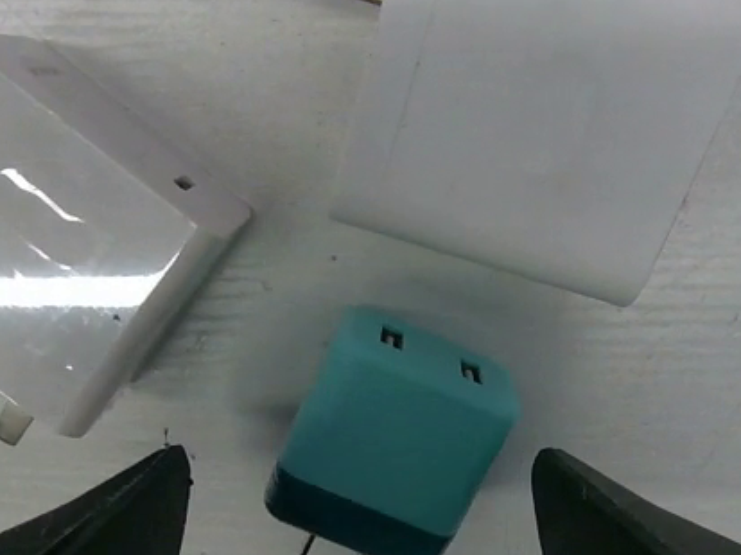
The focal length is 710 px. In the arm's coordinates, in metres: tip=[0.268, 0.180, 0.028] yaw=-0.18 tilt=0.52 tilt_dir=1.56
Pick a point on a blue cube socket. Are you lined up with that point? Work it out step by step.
Blue cube socket: at (406, 419)
Spot straight below the gripper: (359, 466)
Gap right in the picture ≈ 0.011 m
Gap up in the picture ≈ 0.014 m
Picture right, in the arm's axes = (cos(yaw), sin(yaw)) = (cos(-0.18), sin(-0.18)) = (0.984, -0.179)
Picture up, in the arm's axes = (-sin(yaw), cos(yaw)) = (0.179, 0.984)
Move = gap right × picture right + gap up × picture up = 0.011 × (0.984, -0.179) + 0.014 × (0.179, 0.984) = (0.013, 0.012) m
Goal = tip + move = (0.268, 0.180) + (0.013, 0.012) = (0.281, 0.192) m
Length of the move = √(0.013² + 0.012²) = 0.018 m
Lined up (within 0.02 m)? 0.018 < 0.02, so yes
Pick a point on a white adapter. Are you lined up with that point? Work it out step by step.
White adapter: at (47, 234)
Spot straight below the gripper: (359, 466)
Gap right in the picture ≈ -0.053 m
Gap up in the picture ≈ 0.050 m
Picture right, in the arm's axes = (cos(yaw), sin(yaw)) = (cos(-0.18), sin(-0.18)) = (0.984, -0.179)
Picture up, in the arm's axes = (-sin(yaw), cos(yaw)) = (0.179, 0.984)
Move = gap right × picture right + gap up × picture up = -0.053 × (0.984, -0.179) + 0.050 × (0.179, 0.984) = (-0.043, 0.059) m
Goal = tip + move = (0.268, 0.180) + (-0.043, 0.059) = (0.225, 0.239) m
Length of the move = √((-0.043)² + 0.059²) = 0.073 m
Lined up (within 0.02 m)? 0.073 ≥ 0.02, so no
